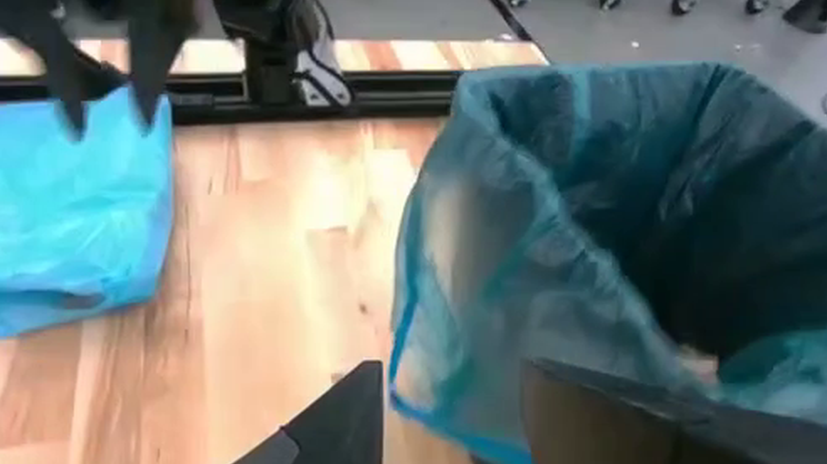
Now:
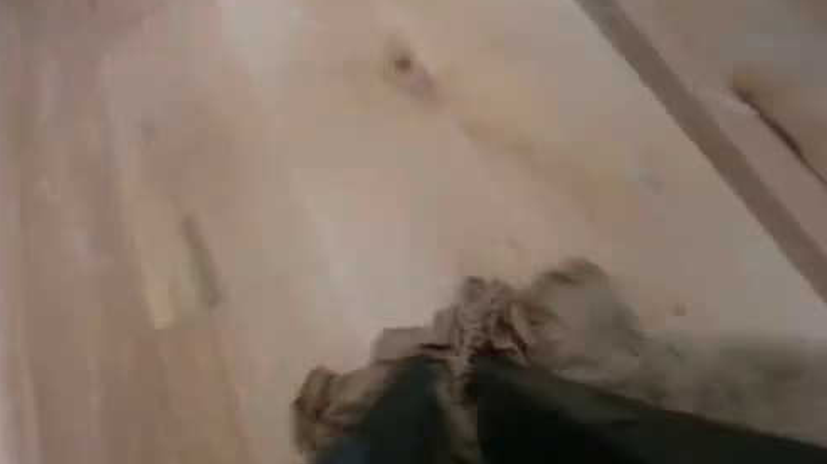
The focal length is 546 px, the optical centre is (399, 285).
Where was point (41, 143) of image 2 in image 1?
[106, 445]
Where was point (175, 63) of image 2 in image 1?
[177, 422]
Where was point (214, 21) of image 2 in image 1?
[199, 405]
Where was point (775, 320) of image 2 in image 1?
out of view
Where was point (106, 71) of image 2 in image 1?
[145, 416]
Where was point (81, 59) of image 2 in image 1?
[135, 405]
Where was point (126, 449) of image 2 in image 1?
out of view
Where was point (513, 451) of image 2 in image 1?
on the gripper
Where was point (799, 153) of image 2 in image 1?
out of view
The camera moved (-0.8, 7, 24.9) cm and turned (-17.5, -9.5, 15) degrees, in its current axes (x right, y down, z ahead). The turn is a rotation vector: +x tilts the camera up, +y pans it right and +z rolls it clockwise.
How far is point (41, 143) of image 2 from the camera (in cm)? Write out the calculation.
Match in image 1: (106, 445)
Lens distortion: small
With the camera's turn undone = (106, 445) rotated by (17.5, 9.5, -15) degrees = (250, 321)
Shift in x = 250 − 41 = 209 px
Pixels from centre = 250 − 399 = -149 px
Depth = (focal length × move right − pixels from centre × move ahead) / shift = (546 × (-0.8) − (-149) × 24.9) / 209 = (-436.8 − (-3710.1)) / 209 = 3273.3 / 209 = 15.7 cm
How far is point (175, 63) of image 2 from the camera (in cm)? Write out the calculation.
Match in image 1: (177, 422)
Lens distortion: small
With the camera's turn undone = (177, 422) rotated by (17.5, 9.5, -15) degrees = (301, 288)
Shift in y = 288 − 63 = 225 px
Pixels from centre = 288 − 285 = 3 px
Depth = (focal length × move down − pixels from centre × move ahead) / shift = (546 × 7 − 3 × 24.9) / 225 = (3822 − 74.7) / 225 = 3747.3 / 225 = 16.7 cm
